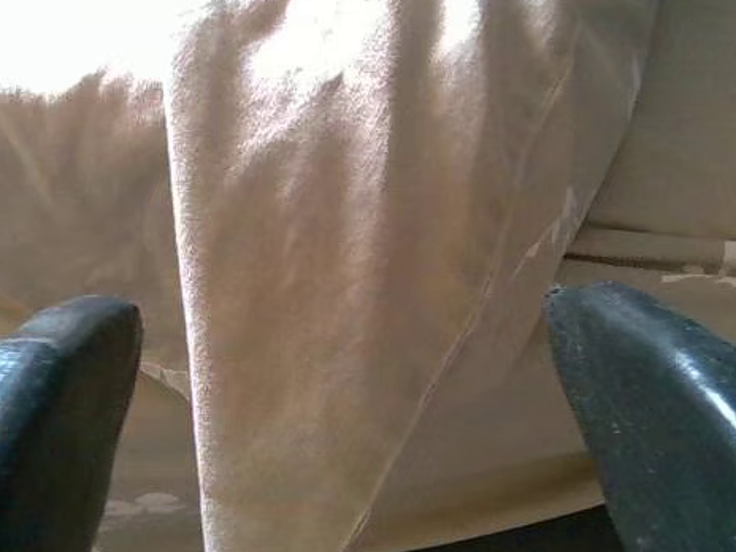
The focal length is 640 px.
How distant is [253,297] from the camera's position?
0.477ft

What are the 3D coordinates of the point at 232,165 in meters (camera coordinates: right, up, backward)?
(-0.030, 0.024, -0.138)

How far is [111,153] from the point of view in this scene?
0.159 meters

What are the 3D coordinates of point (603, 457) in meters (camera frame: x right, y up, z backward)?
(0.032, -0.025, -0.087)

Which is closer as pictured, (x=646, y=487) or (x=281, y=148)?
(x=646, y=487)

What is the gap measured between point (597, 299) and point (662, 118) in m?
0.174

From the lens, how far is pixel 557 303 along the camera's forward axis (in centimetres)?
10.0

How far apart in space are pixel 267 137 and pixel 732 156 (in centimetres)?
18.7

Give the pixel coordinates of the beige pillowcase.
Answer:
[305,313]

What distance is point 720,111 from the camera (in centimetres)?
24.1

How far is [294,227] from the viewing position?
0.469ft

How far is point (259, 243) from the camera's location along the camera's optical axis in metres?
0.142

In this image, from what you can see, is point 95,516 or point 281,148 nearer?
point 95,516

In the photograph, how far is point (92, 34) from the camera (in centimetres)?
14.9

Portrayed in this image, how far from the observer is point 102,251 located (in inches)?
7.34

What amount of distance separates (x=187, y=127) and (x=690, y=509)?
0.384 ft

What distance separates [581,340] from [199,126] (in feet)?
0.304

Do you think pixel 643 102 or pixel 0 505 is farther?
pixel 643 102
